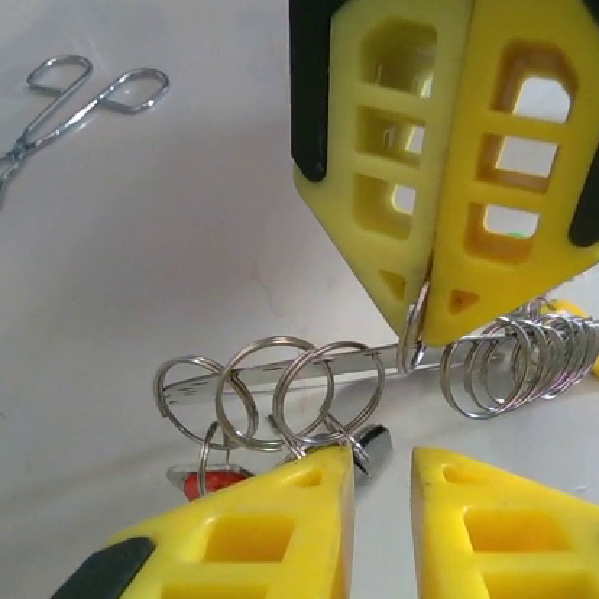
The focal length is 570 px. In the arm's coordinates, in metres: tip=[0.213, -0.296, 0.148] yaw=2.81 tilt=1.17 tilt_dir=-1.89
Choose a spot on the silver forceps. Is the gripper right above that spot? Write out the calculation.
Silver forceps: pixel (22, 146)
Spot straight below the gripper: below the picture
Error right in the picture ~ -0.231 m
Error up in the picture ~ 0.260 m
Picture right, in the arm's axes = (cos(yaw), sin(yaw)) = (cos(2.81), sin(2.81)) = (-0.946, 0.326)
Picture up, in the arm's axes = (-sin(yaw), cos(yaw)) = (-0.326, -0.946)
Move = error right * picture right + error up * picture up = -0.231 * (-0.946, 0.326) + 0.260 * (-0.326, -0.946) = (0.134, -0.321) m
Target = tip + move = (0.213, -0.296) + (0.134, -0.321) = (0.347, -0.617) m
Distance to move = sqrt(0.134**2 + (-0.321)**2) = 0.348 m
Lined up (within 0.02 m)? 0.348 >= 0.02, so no
